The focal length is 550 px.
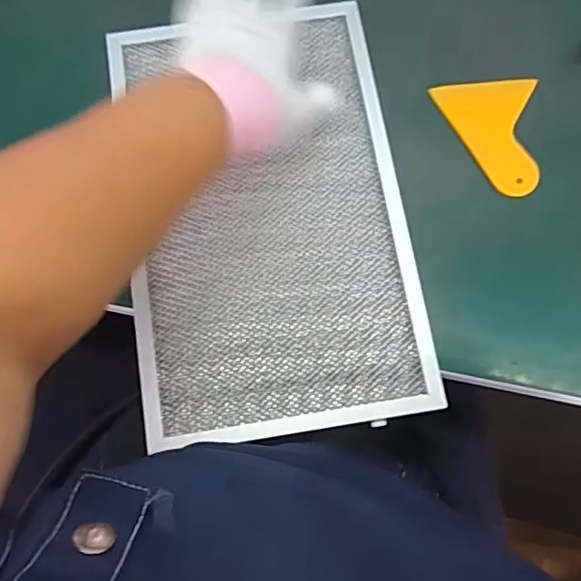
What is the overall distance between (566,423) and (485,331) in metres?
0.498

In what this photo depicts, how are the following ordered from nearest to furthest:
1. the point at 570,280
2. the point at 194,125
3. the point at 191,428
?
the point at 194,125 → the point at 191,428 → the point at 570,280

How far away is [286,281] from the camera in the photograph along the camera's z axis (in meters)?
0.411

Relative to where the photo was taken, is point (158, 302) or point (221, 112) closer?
point (221, 112)

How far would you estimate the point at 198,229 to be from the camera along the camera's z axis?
0.419 m

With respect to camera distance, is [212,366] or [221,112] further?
[212,366]

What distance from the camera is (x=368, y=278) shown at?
411 millimetres

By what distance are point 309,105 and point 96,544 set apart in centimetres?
32.1

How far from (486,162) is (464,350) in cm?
15.4

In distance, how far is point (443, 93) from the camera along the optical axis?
45.9cm

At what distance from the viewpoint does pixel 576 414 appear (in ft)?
2.565

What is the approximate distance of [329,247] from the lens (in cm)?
41.9

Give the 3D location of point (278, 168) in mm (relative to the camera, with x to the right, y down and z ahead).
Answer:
(-9, -95, 436)

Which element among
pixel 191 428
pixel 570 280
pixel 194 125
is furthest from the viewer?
pixel 570 280

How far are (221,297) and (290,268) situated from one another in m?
0.056

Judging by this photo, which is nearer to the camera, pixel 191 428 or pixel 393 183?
pixel 191 428

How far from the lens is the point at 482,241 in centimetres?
41.9

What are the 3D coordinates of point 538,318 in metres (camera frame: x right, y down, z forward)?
(0.184, 0.022, 0.407)

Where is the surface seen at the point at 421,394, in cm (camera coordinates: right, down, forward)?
(9.2, 7.3, 37.9)

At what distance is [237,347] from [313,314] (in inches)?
2.36

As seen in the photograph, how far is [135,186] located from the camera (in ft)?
0.938

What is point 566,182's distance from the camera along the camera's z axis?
0.433 metres

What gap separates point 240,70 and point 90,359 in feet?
0.827
